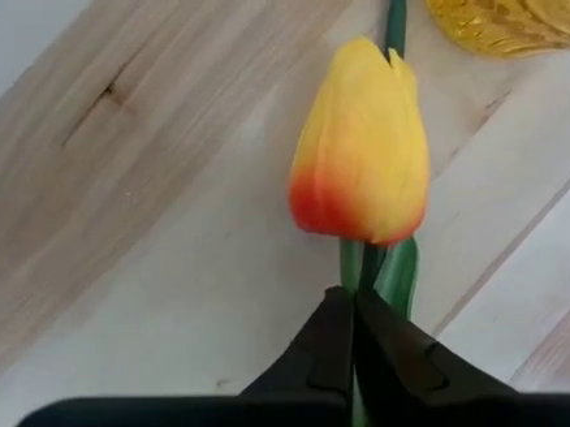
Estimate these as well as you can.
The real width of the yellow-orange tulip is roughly 0.029 metres.
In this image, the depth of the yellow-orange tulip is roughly 0.092 metres.
